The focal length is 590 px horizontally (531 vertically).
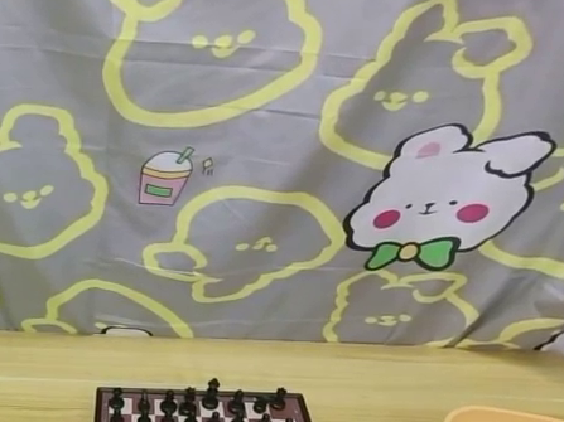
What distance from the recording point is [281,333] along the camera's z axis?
2.622 ft

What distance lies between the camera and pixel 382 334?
83.7 centimetres

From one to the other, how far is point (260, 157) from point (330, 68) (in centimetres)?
11.0

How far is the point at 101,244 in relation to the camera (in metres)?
0.68

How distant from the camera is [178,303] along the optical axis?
745mm

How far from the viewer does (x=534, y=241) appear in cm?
79.3

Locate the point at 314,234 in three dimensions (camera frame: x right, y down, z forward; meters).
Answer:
(0.036, 0.032, 0.732)

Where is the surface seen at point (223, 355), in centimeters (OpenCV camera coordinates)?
(-6.8, 20.2, 74.8)

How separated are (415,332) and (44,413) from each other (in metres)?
0.49

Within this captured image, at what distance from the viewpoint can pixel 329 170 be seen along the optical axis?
693 mm

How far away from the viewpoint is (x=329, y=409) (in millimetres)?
696

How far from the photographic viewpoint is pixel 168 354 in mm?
726

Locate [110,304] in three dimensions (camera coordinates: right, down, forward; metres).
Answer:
(-0.209, 0.127, 0.722)

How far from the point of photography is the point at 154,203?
2.205ft
